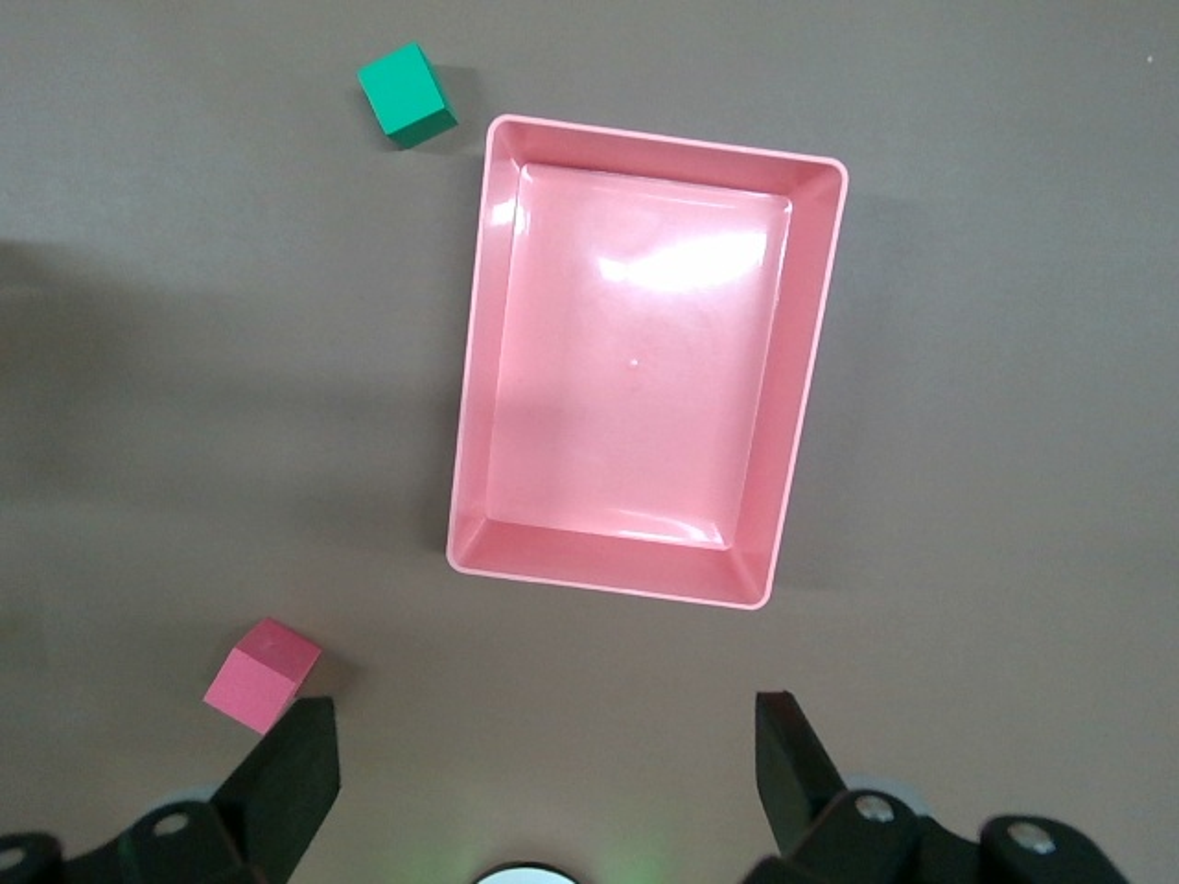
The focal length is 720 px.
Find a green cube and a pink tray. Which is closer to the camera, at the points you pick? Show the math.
Green cube: pixel (402, 87), depth ≈ 51.1 cm
Pink tray: pixel (653, 271), depth ≈ 58.0 cm
Compare the depths: 51.1 < 58.0
Closer: green cube
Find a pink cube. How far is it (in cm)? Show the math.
Pixel: (268, 663)
Edges: (229, 654), (295, 693)
Size in pixels = √((295 − 229)² + (693 − 654)²) = 77 px
True size ≈ 6.5 cm
Depth = focal length × true size ÷ size in pixels = 720 × 6.5 ÷ 77 = 60.8 cm
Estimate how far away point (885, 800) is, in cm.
10.3
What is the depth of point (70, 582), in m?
0.65
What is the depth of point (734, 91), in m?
0.55
